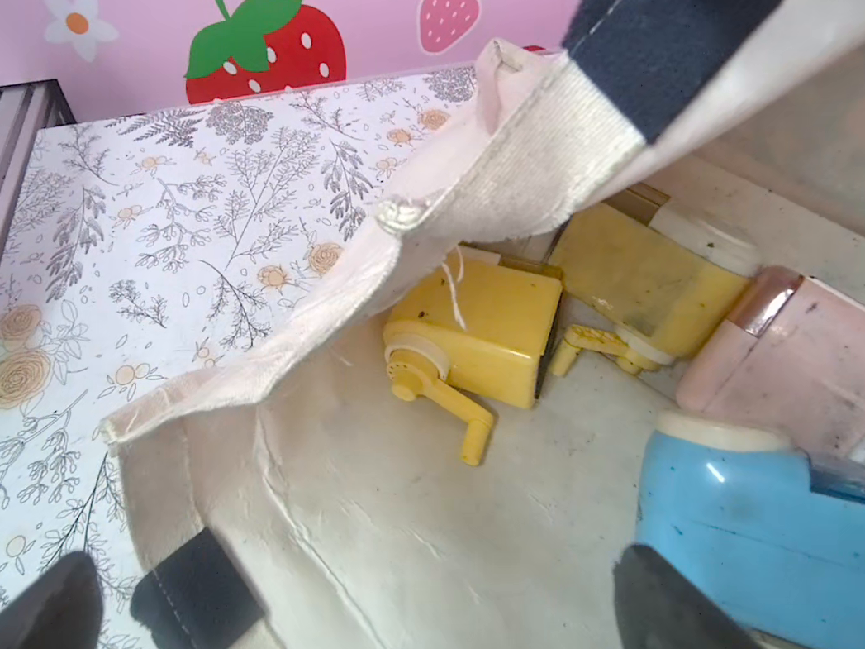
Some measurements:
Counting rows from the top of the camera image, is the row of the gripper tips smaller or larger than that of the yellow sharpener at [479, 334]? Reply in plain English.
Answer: The row number is larger for the gripper tips.
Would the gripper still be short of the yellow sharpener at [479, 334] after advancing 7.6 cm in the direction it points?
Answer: Yes
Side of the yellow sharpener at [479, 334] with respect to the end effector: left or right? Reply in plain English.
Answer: Compared with the jaws, the yellow sharpener at [479, 334] is off to the right.
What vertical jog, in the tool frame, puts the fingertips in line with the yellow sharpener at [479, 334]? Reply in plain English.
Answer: The TCP, moving up or down in the gripper's own frame to center on the yellow sharpener at [479, 334], needs to go 6.2 cm down.
